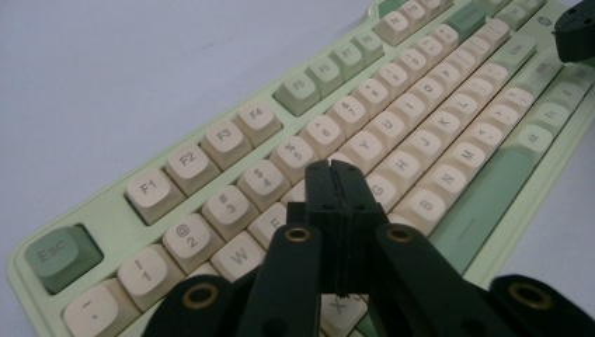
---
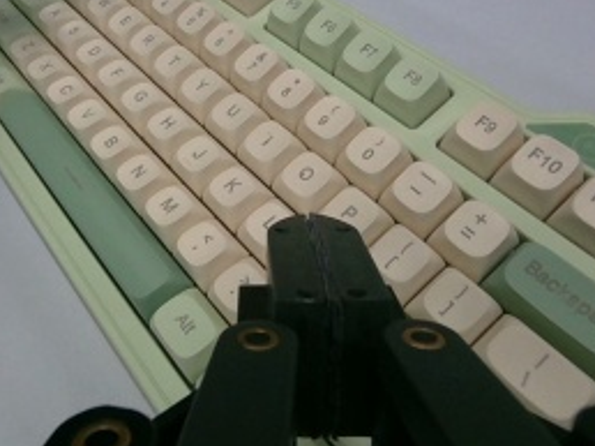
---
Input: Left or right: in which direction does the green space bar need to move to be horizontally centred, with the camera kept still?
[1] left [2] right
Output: [2]
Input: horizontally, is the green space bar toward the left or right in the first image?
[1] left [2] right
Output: [2]
